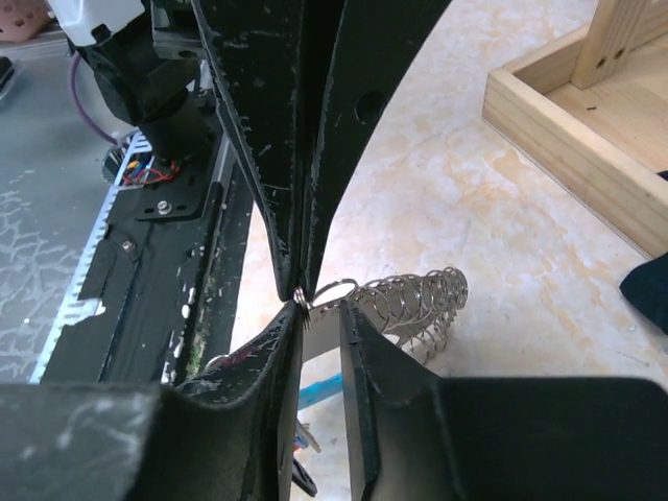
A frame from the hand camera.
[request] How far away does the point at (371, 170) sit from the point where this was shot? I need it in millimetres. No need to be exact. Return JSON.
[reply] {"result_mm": 397}
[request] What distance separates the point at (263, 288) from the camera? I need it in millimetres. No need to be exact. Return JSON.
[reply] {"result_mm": 346}
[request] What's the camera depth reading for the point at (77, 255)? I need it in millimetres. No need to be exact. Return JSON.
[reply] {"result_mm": 397}
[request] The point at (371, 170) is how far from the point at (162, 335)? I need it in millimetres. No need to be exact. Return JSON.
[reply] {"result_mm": 239}
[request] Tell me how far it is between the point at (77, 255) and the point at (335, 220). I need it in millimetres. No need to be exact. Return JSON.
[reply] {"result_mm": 256}
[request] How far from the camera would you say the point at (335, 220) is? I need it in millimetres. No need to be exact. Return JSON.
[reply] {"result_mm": 372}
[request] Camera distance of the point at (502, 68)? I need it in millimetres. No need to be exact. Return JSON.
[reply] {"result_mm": 365}
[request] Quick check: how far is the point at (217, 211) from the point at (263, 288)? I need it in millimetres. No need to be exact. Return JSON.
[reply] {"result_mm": 115}
